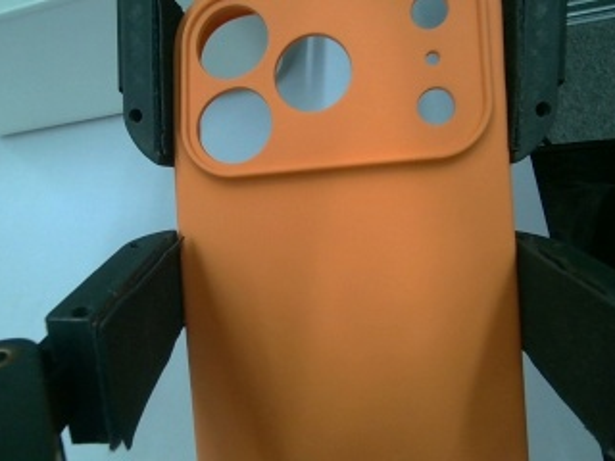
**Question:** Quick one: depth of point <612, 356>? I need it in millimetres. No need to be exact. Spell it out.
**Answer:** Sixty-one millimetres.

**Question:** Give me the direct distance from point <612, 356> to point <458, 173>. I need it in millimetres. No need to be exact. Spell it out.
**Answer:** Forty-one millimetres.

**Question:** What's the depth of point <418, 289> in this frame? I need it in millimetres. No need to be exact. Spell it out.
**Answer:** Eighty-five millimetres.

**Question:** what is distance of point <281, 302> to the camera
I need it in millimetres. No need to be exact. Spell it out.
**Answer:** Eighty-eight millimetres.

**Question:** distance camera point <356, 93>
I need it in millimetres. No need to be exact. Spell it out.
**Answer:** Eighty-seven millimetres.

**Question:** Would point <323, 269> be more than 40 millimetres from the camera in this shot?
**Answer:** Yes.

